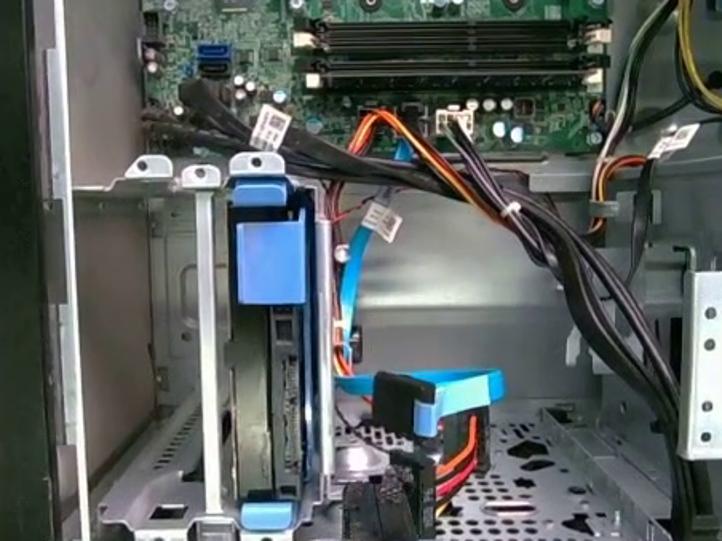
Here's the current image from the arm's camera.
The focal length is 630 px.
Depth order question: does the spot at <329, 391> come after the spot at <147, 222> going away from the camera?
nope
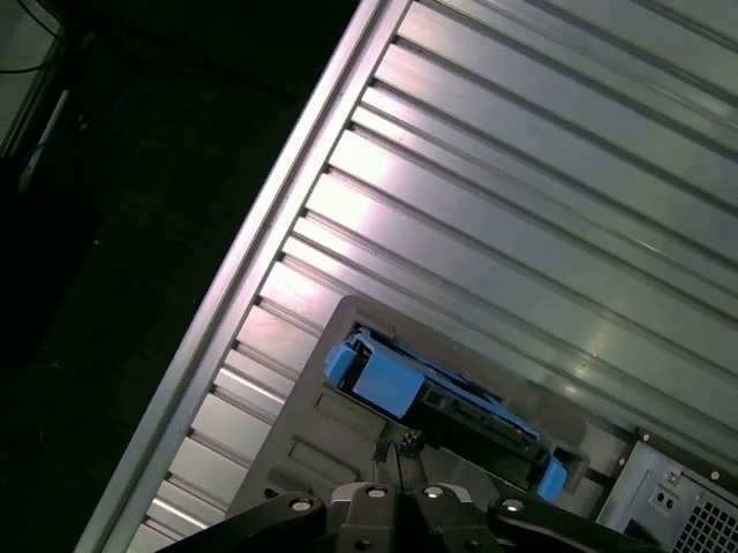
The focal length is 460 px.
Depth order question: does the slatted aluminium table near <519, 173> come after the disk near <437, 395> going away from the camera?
yep
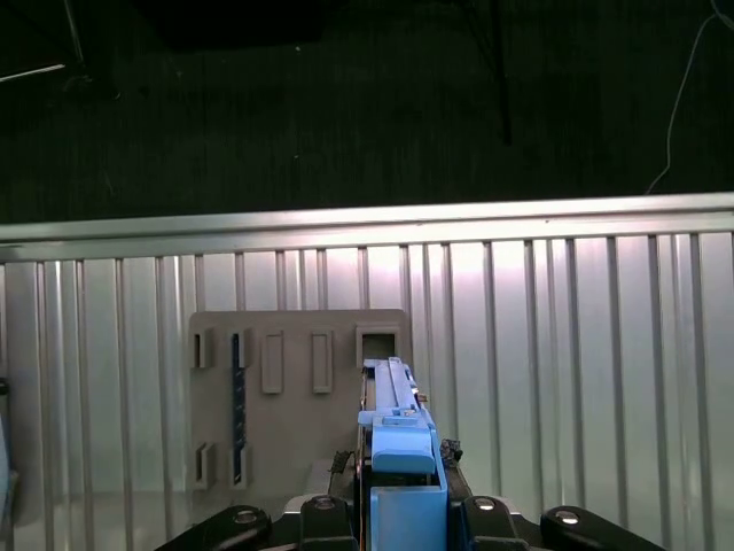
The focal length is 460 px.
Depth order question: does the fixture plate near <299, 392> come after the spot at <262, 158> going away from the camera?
nope
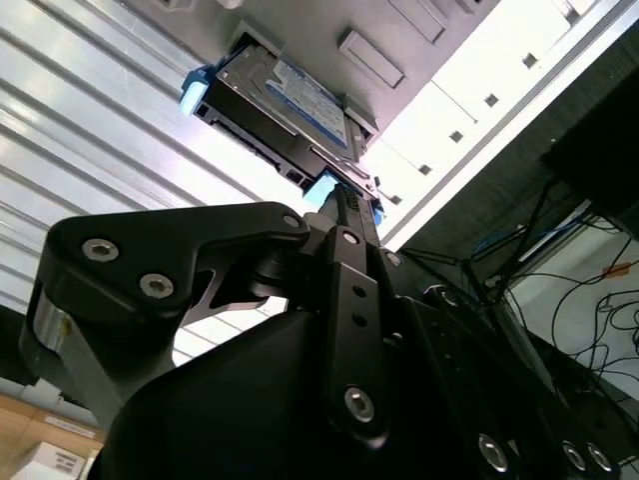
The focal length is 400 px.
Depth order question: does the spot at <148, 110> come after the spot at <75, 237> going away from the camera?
yep
